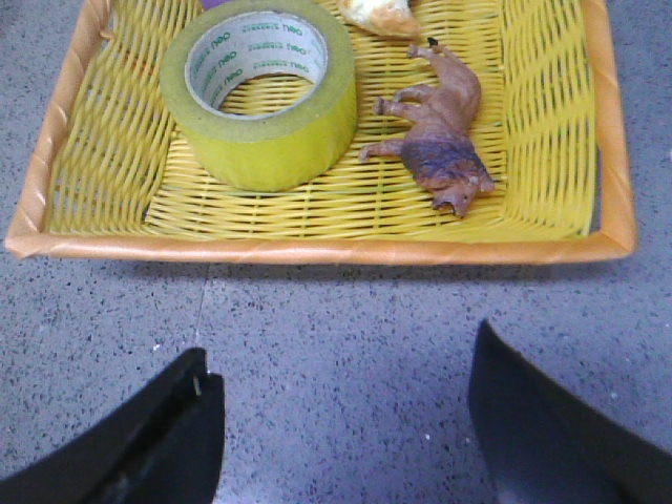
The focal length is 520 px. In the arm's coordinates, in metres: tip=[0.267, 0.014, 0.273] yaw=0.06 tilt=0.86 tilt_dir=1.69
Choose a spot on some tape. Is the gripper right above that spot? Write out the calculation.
Tape: pixel (246, 39)
Where the gripper would land: (369, 459)
Offset right in the picture: about -0.063 m
Offset up in the picture: about 0.239 m
Picture right, in the arm's axes = (cos(yaw), sin(yaw)) = (cos(0.06), sin(0.06)) = (0.998, 0.060)
Picture up, in the arm's axes = (-sin(yaw), cos(yaw)) = (-0.060, 0.998)
Move = offset right * picture right + offset up * picture up = -0.063 * (0.998, 0.060) + 0.239 * (-0.060, 0.998) = (-0.077, 0.235) m
Goal = tip + move = (0.267, 0.014) + (-0.077, 0.235) = (0.190, 0.249) m
Distance to move = sqrt((-0.077)^2 + 0.235^2) = 0.247 m
Lined up (within 0.02 m)? 0.247 >= 0.02, so no
